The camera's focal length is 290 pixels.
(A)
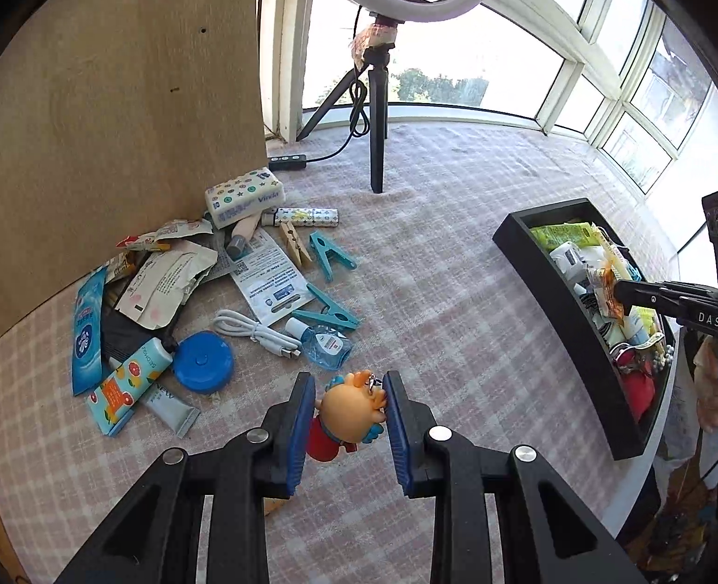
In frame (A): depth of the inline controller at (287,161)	327 millimeters.
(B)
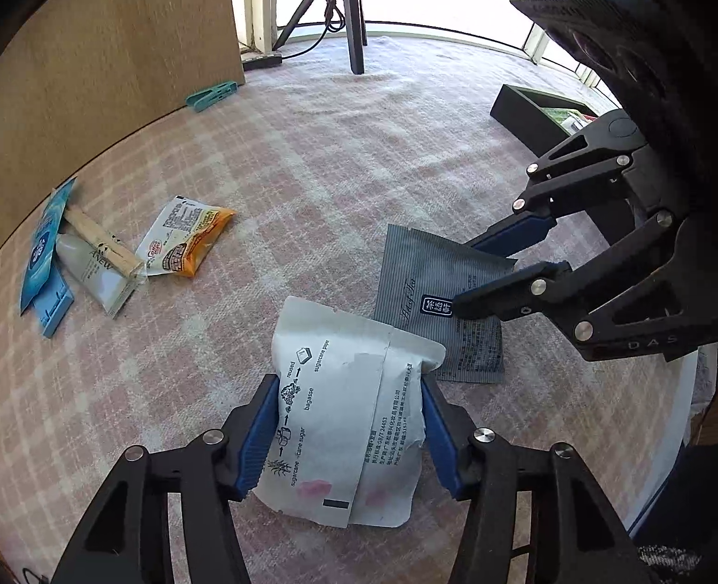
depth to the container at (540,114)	212 millimeters.
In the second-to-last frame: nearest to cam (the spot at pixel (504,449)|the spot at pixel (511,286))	The spot at pixel (504,449).
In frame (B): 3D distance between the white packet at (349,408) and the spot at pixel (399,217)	131 millimeters.
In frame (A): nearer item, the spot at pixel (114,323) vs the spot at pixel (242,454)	The spot at pixel (242,454).
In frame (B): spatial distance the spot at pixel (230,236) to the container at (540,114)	315 millimeters.
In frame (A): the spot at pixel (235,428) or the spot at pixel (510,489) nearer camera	The spot at pixel (510,489).
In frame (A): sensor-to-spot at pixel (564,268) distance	286 millimeters.
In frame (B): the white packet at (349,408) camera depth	108 millimeters.
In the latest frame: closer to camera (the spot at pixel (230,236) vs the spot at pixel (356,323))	The spot at pixel (356,323).
